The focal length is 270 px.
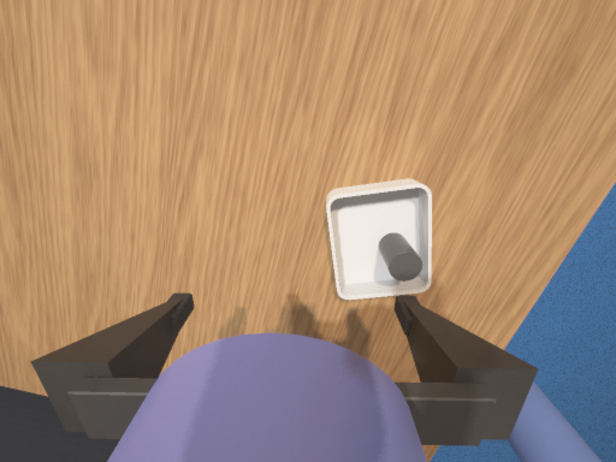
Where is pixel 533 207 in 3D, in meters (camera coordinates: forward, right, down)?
(0.254, 0.209, -0.022)

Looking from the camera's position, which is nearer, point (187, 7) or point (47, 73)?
point (187, 7)

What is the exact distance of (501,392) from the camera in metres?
0.089

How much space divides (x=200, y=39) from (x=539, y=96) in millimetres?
278

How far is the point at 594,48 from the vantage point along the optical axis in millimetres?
210

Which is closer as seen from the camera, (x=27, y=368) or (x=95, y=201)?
(x=95, y=201)

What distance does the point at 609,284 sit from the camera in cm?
125.9

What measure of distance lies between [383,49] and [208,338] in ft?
1.115

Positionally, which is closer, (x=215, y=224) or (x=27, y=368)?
(x=215, y=224)

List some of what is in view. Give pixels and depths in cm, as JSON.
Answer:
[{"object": "tray", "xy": [369, 227], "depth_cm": 26.4}, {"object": "cylinder", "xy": [400, 258], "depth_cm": 22.4}]

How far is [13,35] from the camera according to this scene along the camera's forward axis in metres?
0.224

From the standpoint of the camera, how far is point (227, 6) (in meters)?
0.211

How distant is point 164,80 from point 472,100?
25.7 cm

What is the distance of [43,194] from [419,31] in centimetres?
37.0

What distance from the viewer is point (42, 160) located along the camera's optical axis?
259mm

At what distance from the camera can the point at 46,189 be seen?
269 mm

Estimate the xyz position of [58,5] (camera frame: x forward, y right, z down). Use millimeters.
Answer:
(216, -196, -178)

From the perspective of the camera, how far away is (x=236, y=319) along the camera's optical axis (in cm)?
31.2
